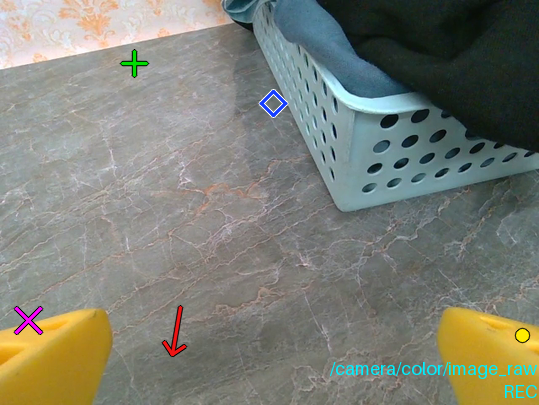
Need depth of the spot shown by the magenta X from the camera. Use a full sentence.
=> The z-distance from the camera to the spot shown by the magenta X is 6.7 inches.
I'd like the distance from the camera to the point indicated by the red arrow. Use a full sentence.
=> Looking through the camera, the point indicated by the red arrow is about 6.1 inches away.
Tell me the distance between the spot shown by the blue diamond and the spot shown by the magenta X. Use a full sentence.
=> distance from the spot shown by the blue diamond to the spot shown by the magenta X is roughly 8.8 inches
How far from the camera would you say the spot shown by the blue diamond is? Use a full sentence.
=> The camera sees the spot shown by the blue diamond at a depth of 11.1 inches.
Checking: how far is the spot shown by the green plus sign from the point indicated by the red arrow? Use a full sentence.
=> In the real scene, the spot shown by the green plus sign and the point indicated by the red arrow are separated by 12.0 inches, point to point.
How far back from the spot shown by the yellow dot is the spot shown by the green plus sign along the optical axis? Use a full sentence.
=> The spot shown by the green plus sign sits deeper in the scene than the spot shown by the yellow dot, by 10.7 inches.
